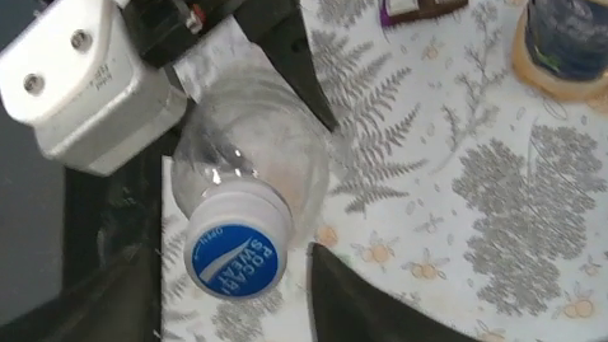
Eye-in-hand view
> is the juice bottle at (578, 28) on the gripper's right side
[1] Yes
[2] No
[1] Yes
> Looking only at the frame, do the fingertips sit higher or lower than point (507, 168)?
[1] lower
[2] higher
[1] lower
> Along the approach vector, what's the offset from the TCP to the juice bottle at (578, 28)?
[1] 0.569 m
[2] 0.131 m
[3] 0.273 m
[2] 0.131 m
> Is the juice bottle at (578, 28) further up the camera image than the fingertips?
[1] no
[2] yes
[2] yes
